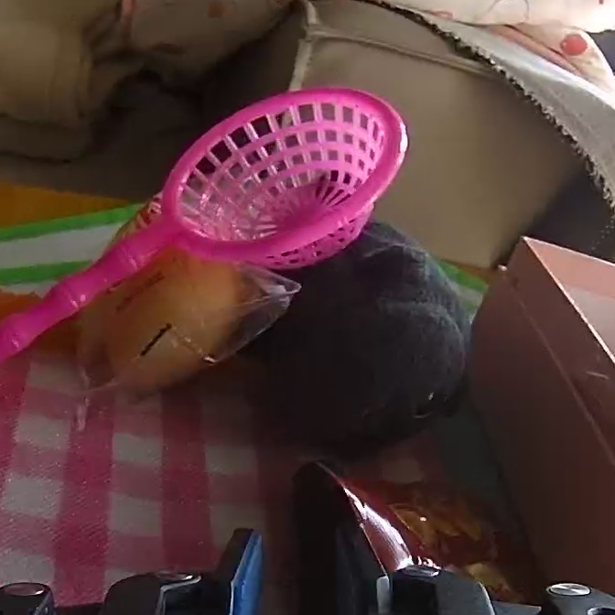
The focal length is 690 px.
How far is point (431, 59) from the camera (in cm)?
34.8
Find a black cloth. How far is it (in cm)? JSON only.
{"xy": [366, 342], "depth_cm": 20.4}
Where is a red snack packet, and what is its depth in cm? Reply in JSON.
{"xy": [430, 525], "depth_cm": 19.3}
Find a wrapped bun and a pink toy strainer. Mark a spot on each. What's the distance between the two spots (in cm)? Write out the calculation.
Wrapped bun: pixel (174, 333), depth ~ 20.2 cm
Pink toy strainer: pixel (293, 178), depth ~ 23.2 cm
Offset in the image plane ~ 6.7 cm
Depth offset = 23.2 - 20.2 = 3.0 cm
Total distance = sqrt(offset in the image plane**2 + depth offset**2) = sqrt(6.7**2 + 3.0**2) = 7.3 cm
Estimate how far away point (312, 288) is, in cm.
21.3
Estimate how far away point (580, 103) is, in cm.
35.6
